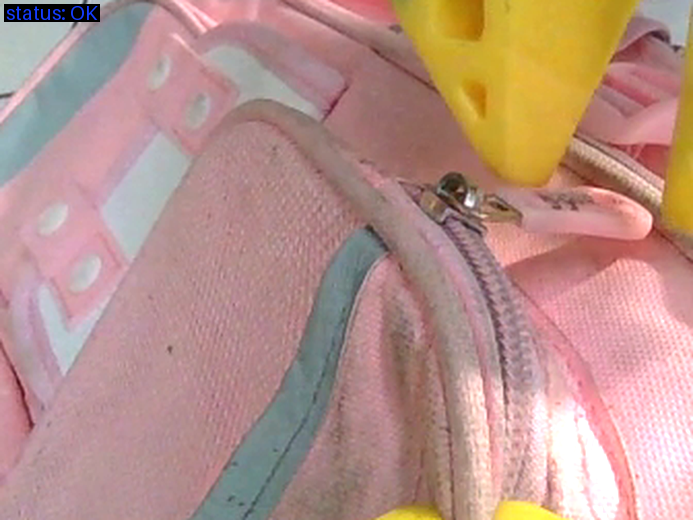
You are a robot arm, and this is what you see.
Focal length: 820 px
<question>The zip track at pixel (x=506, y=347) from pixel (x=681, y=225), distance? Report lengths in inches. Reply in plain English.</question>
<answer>They're about 1.2 inches apart.</answer>
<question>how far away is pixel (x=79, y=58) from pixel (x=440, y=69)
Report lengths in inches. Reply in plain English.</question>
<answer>It comes to 9.3 inches.</answer>
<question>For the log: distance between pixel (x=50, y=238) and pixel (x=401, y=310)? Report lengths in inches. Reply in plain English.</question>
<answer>Roughly 8.0 inches in a straight line.</answer>
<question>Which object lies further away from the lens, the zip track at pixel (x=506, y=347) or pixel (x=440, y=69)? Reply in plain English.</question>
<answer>Pixel (x=440, y=69) sits farther back.</answer>
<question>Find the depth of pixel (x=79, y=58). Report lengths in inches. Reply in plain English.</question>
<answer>Approximately 12.9 inches.</answer>
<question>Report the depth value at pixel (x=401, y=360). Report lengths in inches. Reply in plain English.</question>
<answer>It's roughly 4.4 inches from the lens.</answer>
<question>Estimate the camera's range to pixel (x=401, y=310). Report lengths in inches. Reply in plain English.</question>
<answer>I'd estimate 4.5 inches.</answer>
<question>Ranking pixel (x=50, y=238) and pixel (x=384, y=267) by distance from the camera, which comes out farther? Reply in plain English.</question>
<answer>That's pixel (x=50, y=238).</answer>
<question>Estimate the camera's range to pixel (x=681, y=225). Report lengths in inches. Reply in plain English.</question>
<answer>Its depth is about 4.3 inches.</answer>
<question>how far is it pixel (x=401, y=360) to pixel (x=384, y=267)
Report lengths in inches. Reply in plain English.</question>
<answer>roughly 0.6 inches</answer>
